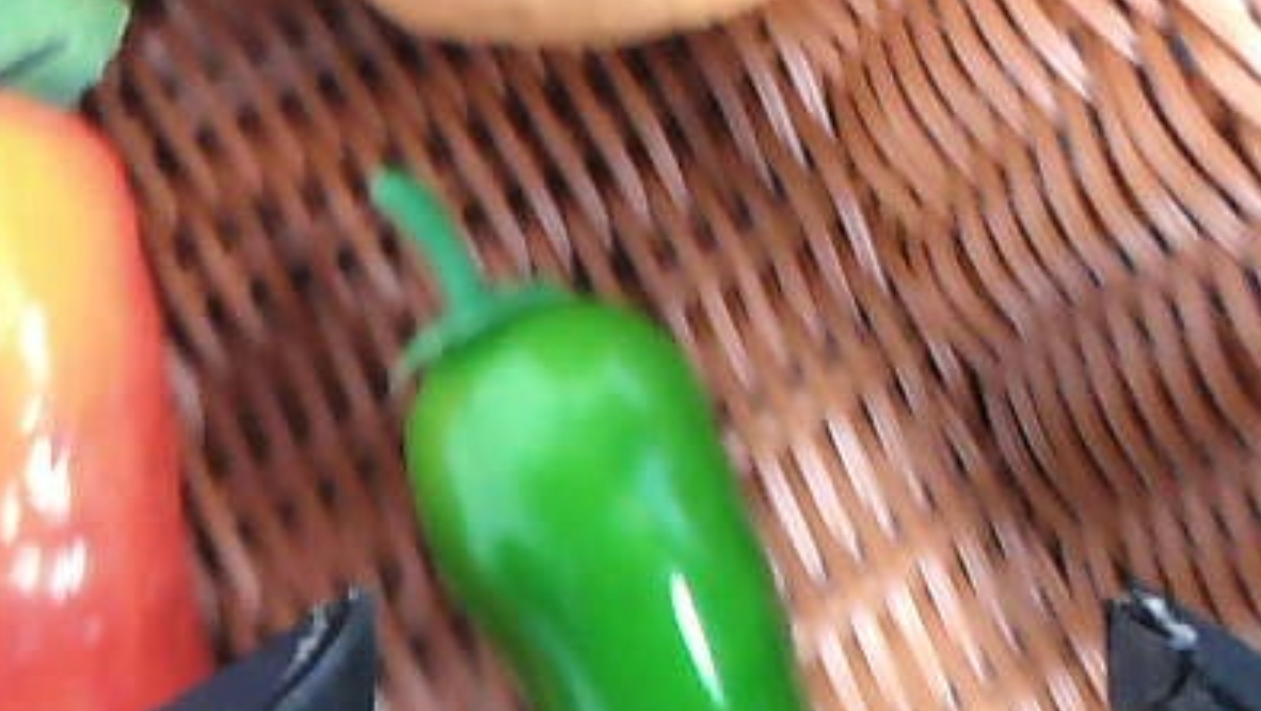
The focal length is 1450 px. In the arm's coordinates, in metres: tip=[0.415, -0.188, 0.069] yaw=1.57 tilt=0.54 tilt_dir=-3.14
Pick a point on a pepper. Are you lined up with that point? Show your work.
Pepper: pixel (632, 696)
Where the gripper would land: (746, 634)
Error right in the image ≈ -0.012 m
Error up in the image ≈ -0.006 m
Image right, in the arm's axes = (cos(yaw), sin(yaw)) = (cos(1.57), sin(1.57)) = (0.001, 1.000)
Image up, in the arm's axes = (-sin(yaw), cos(yaw)) = (-1.000, 0.001)
Move = error right · image right + error up · image up = -0.012 · (0.001, 1.000) + (-0.006) · (-1.000, 0.001) = (0.006, -0.012) m
New position = tip + move = (0.415, -0.188) + (0.006, -0.012) = (0.421, -0.200) m
Distance to move = √(0.006² + (-0.012)²) = 0.013 m
Lined up (within 0.02 m)? 0.013 < 0.02, so yes
